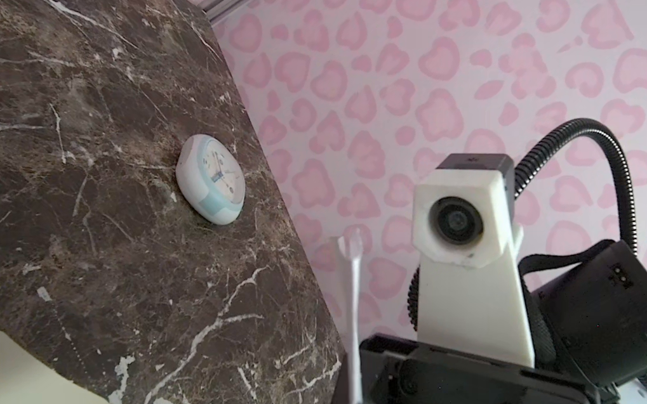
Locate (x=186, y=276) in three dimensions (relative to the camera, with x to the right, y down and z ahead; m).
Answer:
(-0.141, 0.072, 0.457)

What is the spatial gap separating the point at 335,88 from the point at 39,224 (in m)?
0.561

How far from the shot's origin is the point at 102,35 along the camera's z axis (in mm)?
495

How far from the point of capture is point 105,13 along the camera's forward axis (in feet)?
1.700

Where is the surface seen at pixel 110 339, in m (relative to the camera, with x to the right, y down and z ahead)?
(-0.165, 0.100, 0.350)

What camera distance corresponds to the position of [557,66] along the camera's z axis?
2.247ft

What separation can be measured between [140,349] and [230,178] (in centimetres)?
23.1

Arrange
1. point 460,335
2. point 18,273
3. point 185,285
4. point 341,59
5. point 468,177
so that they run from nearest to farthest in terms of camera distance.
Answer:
point 468,177, point 460,335, point 18,273, point 185,285, point 341,59

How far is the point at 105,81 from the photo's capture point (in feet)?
1.538

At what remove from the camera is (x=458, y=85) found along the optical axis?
73.3 centimetres

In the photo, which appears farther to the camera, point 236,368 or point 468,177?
point 236,368

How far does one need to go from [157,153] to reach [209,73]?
0.256 metres

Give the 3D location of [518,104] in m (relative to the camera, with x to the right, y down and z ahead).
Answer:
(0.336, -0.158, 0.707)

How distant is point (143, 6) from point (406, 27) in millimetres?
429

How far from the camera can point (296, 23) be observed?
81.0 centimetres

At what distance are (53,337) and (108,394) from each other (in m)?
0.057

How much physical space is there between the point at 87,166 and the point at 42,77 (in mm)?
84

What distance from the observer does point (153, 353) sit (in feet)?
1.248

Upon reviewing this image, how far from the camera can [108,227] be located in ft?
1.286

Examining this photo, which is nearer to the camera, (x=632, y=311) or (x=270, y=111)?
(x=632, y=311)

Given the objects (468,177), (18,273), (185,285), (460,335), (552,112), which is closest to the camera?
(468,177)

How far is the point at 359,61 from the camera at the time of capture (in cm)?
78.1
